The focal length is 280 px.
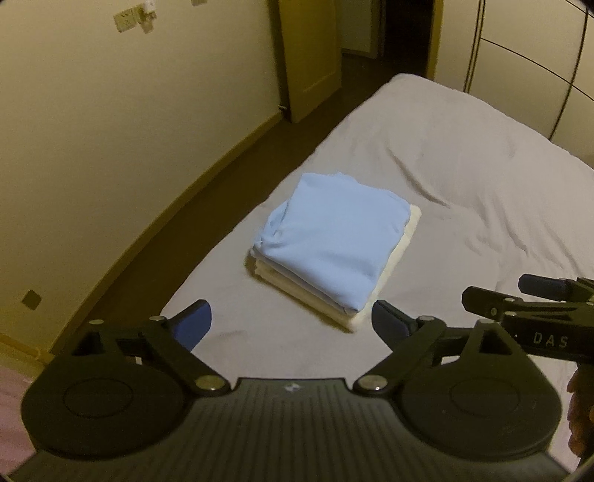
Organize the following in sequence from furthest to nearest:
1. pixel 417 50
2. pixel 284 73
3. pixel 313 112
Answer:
pixel 417 50
pixel 313 112
pixel 284 73

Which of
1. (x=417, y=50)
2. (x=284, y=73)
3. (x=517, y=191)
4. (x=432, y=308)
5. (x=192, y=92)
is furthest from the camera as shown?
(x=417, y=50)

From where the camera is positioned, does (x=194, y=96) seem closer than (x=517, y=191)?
No

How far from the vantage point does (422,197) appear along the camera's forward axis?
24.61 inches

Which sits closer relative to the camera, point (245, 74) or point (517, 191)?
point (517, 191)

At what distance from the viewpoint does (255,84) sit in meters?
1.30

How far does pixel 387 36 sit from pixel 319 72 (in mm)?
1552

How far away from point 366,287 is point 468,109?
0.98 meters

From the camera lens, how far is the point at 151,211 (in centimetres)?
124.8

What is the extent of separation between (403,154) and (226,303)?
60.0 centimetres

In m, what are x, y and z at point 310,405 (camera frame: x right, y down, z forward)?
(0.004, 0.036, 0.056)

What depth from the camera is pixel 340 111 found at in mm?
1737

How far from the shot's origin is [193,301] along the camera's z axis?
0.50m

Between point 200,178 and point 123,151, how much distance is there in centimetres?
52.6

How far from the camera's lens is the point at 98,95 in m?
0.68

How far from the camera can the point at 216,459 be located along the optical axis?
3.9 centimetres

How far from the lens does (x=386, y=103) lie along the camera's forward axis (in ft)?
2.78

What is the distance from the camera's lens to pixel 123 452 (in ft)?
0.11

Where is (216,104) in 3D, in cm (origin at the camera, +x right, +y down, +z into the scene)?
(-37.5, -68.6, 118.3)

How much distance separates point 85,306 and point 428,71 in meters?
2.57

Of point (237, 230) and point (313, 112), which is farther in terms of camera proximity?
point (313, 112)

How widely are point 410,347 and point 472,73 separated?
2.14m

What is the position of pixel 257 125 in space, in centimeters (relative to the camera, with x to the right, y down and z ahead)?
(-21.9, -71.0, 152.5)
